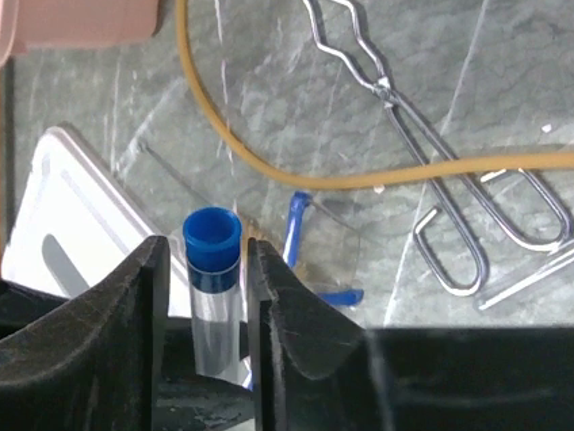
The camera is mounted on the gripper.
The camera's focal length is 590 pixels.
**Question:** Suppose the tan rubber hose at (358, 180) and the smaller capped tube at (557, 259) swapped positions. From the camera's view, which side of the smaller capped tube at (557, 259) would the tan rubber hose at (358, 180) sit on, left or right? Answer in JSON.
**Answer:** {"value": "right"}

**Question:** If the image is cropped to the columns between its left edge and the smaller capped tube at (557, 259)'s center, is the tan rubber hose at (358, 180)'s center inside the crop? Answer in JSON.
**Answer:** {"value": "yes"}

